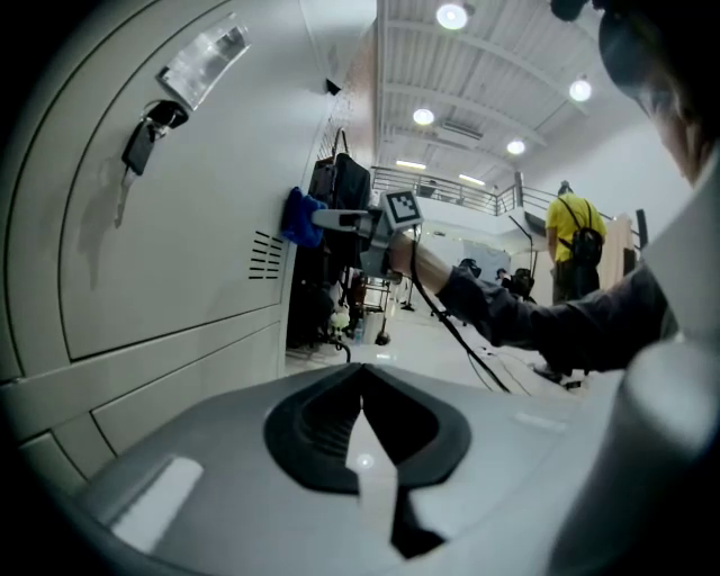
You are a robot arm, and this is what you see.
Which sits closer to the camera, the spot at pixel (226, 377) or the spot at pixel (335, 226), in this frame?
The spot at pixel (226, 377)
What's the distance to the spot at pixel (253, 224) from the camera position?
17.5 cm
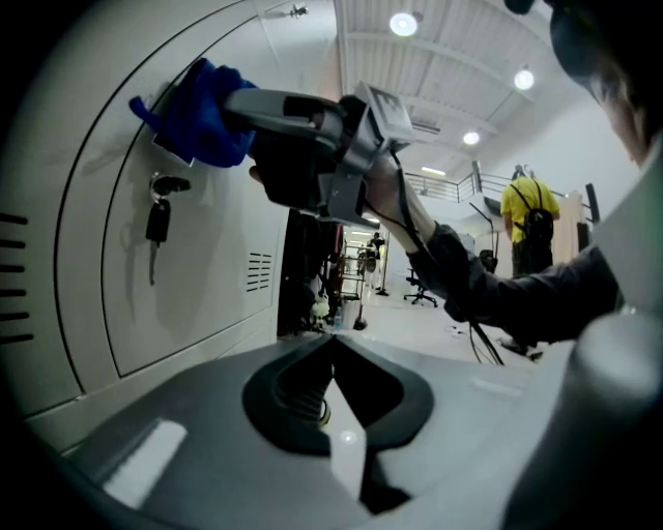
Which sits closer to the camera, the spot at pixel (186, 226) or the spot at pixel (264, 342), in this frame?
The spot at pixel (186, 226)
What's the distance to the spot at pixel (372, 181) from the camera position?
15.1 cm
